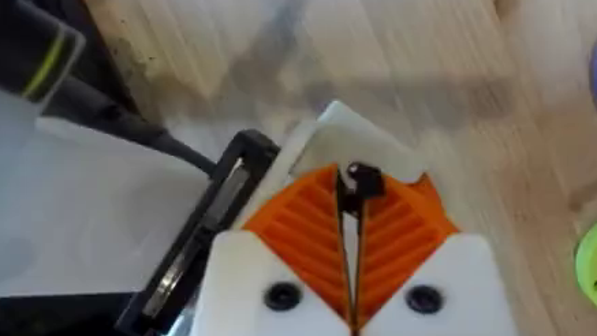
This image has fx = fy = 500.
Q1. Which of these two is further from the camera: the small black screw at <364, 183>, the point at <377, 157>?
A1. The point at <377, 157>.

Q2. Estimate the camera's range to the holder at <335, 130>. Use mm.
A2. 212 mm.

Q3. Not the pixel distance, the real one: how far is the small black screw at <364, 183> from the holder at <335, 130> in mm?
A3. 39 mm.

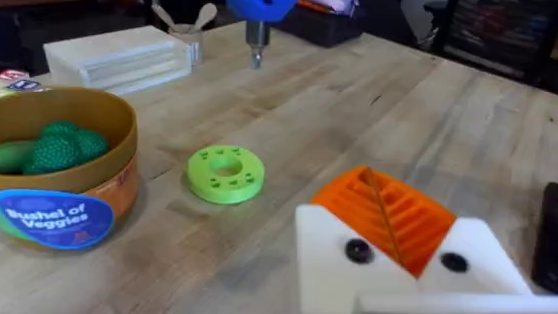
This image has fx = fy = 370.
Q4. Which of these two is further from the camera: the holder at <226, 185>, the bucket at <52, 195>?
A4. The holder.

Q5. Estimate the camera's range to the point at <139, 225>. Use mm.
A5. 362 mm.

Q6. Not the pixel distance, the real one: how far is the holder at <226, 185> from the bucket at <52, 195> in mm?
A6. 167 mm.

